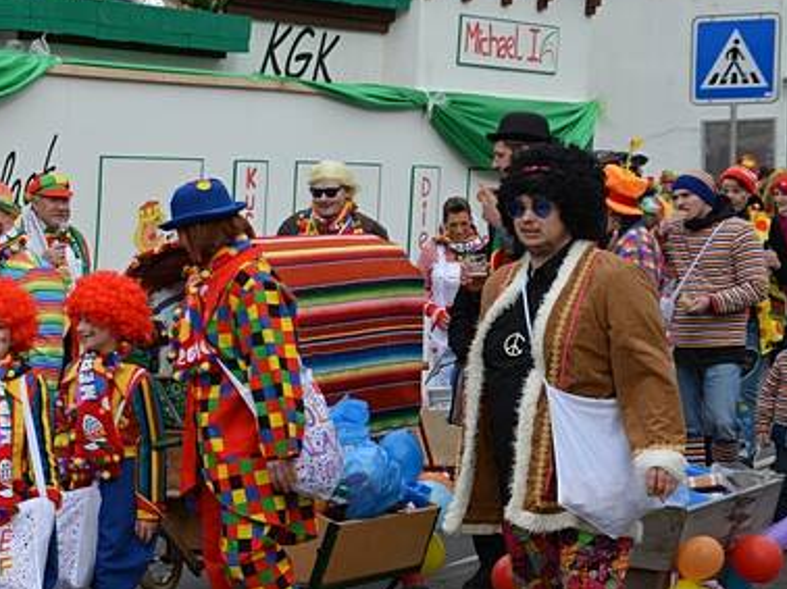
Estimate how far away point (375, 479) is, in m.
8.102
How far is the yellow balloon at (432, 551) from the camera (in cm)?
864.8
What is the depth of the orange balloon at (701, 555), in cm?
701.2
